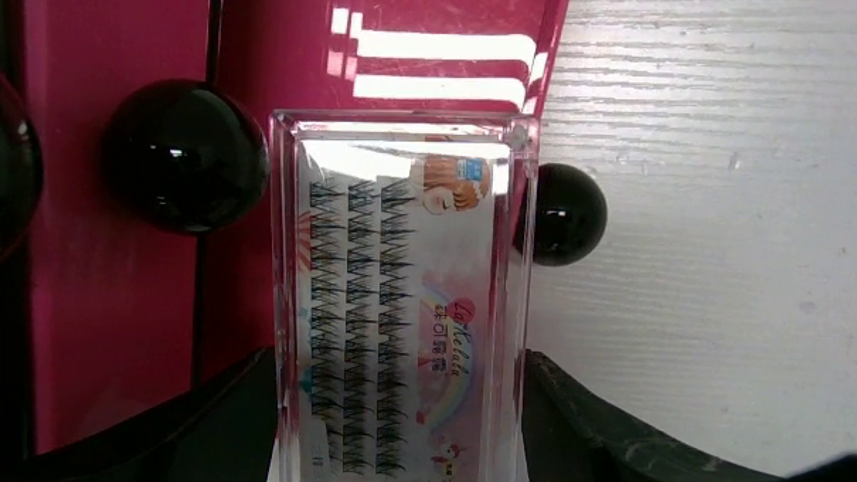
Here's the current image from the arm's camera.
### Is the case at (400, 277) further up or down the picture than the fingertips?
Up.

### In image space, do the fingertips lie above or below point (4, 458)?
Above.

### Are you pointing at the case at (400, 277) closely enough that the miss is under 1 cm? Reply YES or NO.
NO.

